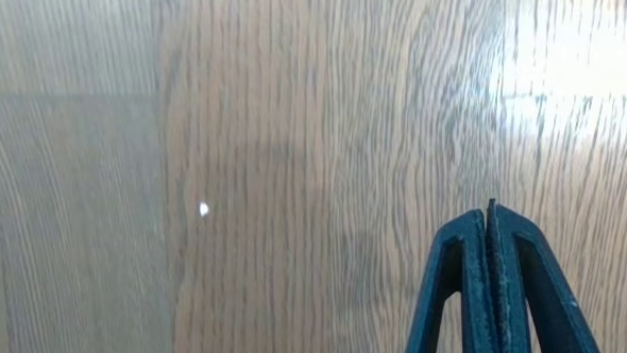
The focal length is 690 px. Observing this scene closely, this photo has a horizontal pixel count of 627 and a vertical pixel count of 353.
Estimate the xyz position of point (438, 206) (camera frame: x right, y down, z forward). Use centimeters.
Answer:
(9.5, 2.2, 51.6)

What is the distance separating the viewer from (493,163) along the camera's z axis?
507 millimetres

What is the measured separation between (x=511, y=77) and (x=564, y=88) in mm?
40

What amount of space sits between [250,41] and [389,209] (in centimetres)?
16.0

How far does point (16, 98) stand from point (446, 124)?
12.78 inches

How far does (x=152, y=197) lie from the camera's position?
1.816 feet

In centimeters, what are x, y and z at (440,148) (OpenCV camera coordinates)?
(9.6, -2.2, 51.3)

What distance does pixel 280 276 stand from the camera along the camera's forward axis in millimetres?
541

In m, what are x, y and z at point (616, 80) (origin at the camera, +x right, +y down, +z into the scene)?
(0.223, -0.073, 0.485)

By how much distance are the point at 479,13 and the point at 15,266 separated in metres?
0.409

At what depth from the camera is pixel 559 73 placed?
1.618 feet

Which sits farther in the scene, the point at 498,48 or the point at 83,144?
the point at 83,144

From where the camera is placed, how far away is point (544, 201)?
0.501 m

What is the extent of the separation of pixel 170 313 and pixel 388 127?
0.742 feet

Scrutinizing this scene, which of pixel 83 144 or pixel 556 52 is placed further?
pixel 83 144

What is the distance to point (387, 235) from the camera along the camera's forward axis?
1.719ft

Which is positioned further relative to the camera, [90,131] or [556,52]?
[90,131]

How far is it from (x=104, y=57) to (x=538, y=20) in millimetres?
322

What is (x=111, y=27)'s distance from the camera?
1.804ft

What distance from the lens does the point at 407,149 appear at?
0.518m

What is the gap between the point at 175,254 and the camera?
1.816 ft
